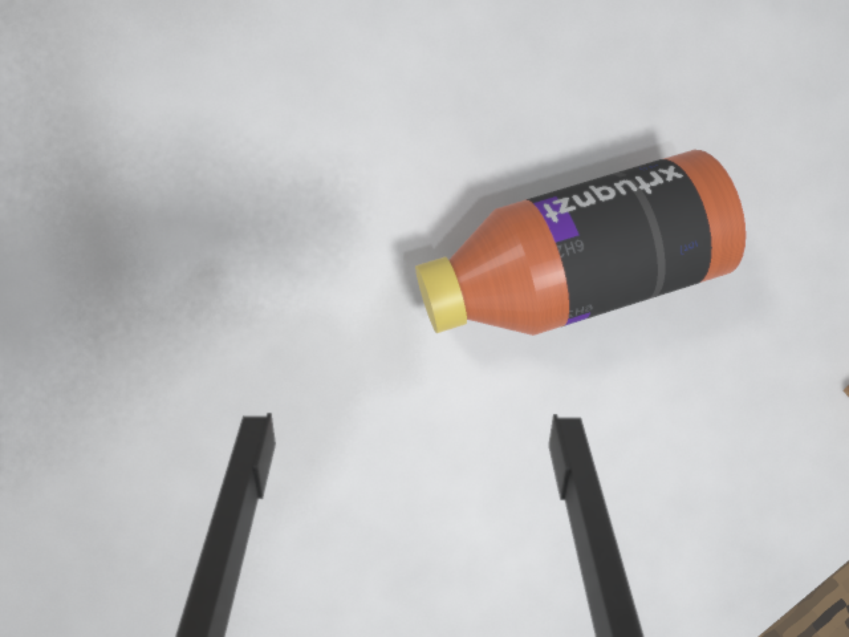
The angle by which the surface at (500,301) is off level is 37 deg.
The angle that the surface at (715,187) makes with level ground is 25 deg.
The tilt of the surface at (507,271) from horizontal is 32 deg.
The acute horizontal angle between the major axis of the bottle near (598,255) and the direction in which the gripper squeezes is 17 deg.
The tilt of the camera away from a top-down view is 10 deg.
